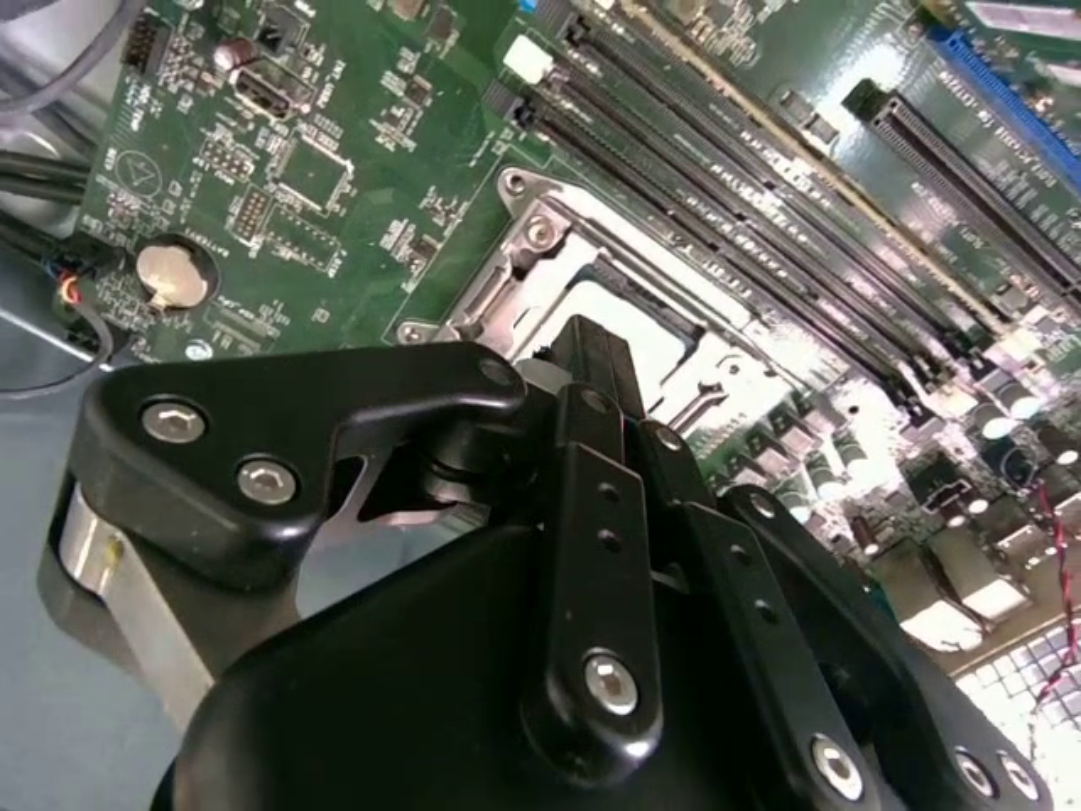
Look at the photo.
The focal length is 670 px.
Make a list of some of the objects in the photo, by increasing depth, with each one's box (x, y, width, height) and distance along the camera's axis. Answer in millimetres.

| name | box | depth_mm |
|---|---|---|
| blue connector slot | [929, 25, 152, 169] | 144 |
| black expansion slot | [846, 81, 235, 233] | 157 |
| black memory slot | [569, 27, 406, 328] | 162 |
| green motherboard | [79, 0, 1002, 536] | 173 |
| black memory slot | [527, 106, 388, 294] | 177 |
| black memory slot | [556, 74, 385, 310] | 177 |
| red wire | [59, 274, 22, 32] | 179 |
| red wire | [1029, 483, 50, 277] | 187 |
| gray cable | [0, 302, 115, 102] | 196 |

